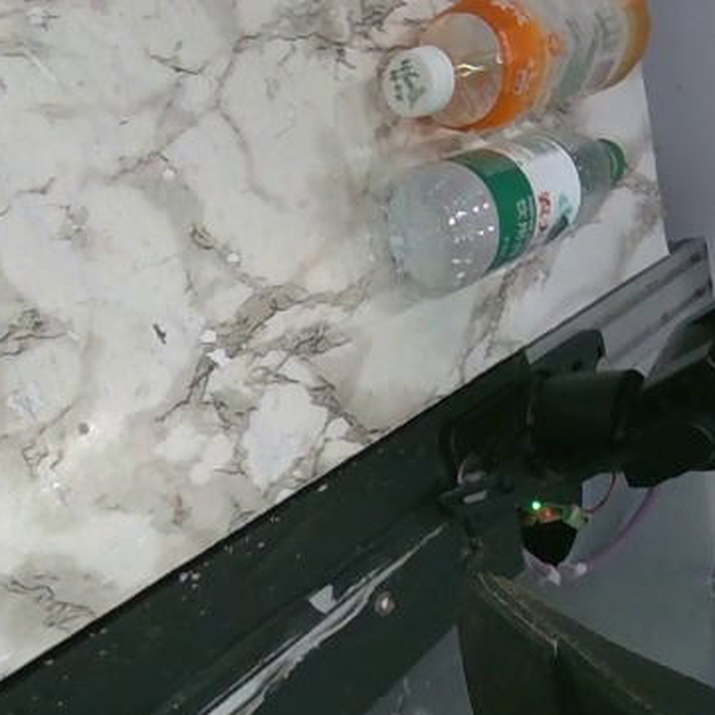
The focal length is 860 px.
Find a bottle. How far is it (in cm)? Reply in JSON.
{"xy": [482, 206], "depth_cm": 39.7}
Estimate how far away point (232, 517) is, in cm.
38.0
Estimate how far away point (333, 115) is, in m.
0.417
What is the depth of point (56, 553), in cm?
32.1
